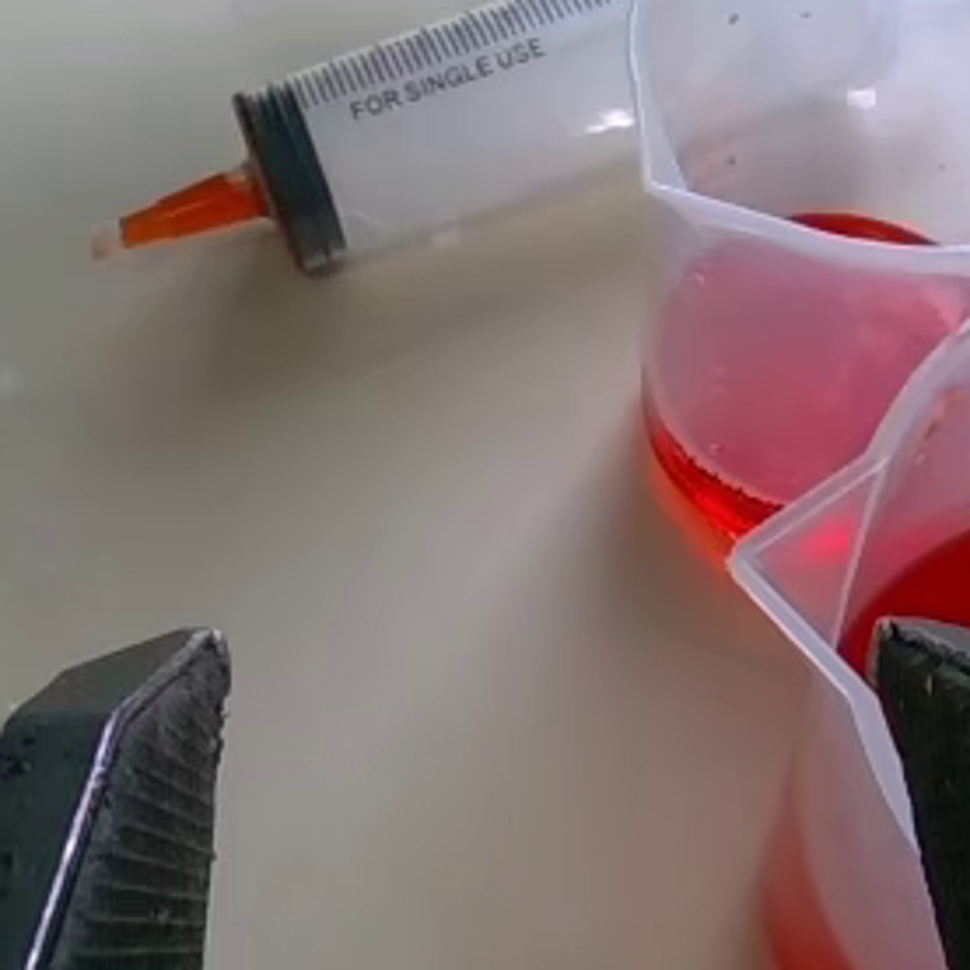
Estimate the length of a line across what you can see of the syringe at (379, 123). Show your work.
Actual size ~ 3.8 cm
Edge pixels: (355, 55), (419, 236)
Size in pixels = sqrt((419 - 355)**2 + (236 - 55)**2) = 192 px
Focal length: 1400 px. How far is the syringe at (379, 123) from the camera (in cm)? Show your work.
Distance = focal length * actual size / size in pixels = 1400 * 3.8 / 192 = 27.7 cm
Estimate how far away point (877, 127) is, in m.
0.266
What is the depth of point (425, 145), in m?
0.275
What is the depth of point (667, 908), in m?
0.227
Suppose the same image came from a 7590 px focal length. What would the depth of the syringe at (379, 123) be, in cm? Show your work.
Distance = focal length * actual size / size in pixels = 7590 * 3.8 / 192 = 150.2 cm
